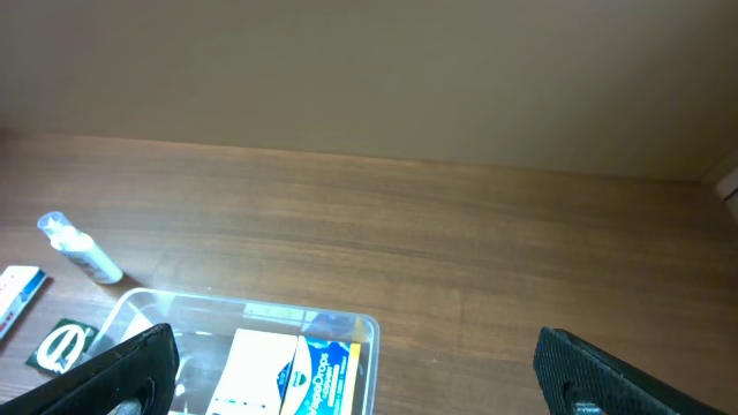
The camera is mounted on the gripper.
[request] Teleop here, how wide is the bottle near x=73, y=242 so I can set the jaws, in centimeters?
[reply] 4.2 centimeters
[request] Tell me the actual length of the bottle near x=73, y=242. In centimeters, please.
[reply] 13.6 centimeters
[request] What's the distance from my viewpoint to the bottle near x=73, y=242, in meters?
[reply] 0.504 meters
